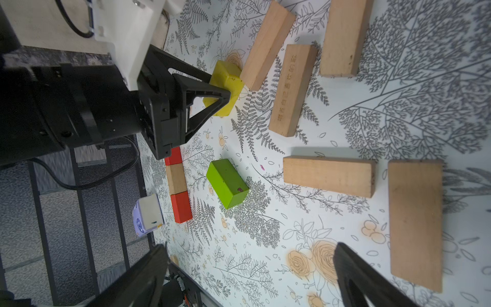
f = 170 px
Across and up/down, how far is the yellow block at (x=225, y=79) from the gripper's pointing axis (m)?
Left: 0.028 m, up: 0.071 m

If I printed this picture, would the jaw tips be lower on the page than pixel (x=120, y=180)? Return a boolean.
True

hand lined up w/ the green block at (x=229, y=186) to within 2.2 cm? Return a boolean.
False

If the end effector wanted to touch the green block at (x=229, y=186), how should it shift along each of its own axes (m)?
Left: 0.026 m, down: 0.050 m, forward: 0.125 m

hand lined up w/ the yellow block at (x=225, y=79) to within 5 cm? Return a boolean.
False

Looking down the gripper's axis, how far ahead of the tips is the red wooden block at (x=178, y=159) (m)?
Roughly 0.279 m

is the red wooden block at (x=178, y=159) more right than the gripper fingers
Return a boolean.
False

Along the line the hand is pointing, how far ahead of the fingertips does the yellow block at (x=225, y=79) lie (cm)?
Roughly 16.0 cm

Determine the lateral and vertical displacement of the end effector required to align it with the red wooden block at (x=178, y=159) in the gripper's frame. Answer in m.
Left: 0.161 m, down: 0.094 m

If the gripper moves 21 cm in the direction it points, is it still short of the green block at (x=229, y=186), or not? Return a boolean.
False

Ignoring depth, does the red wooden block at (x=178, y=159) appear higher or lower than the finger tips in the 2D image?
Higher

